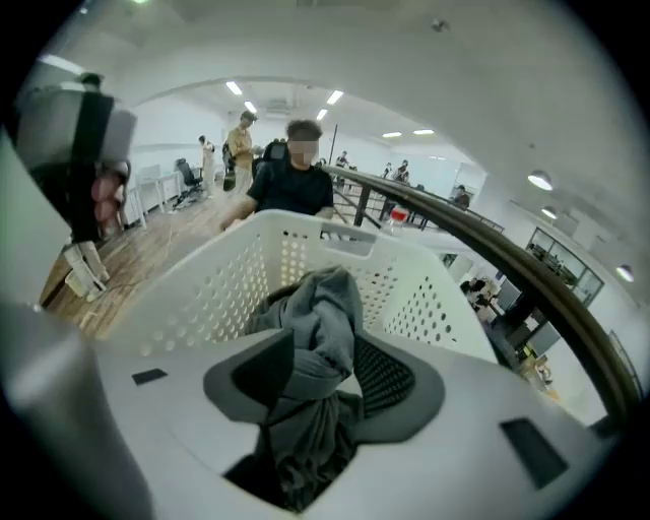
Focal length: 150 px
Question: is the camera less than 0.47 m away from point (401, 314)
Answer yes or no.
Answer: yes

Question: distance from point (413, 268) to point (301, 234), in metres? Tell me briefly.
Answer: Roughly 0.182 m in a straight line.

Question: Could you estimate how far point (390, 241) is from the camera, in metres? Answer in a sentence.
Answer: It's about 0.211 m away.

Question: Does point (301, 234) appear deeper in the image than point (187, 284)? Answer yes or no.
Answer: yes

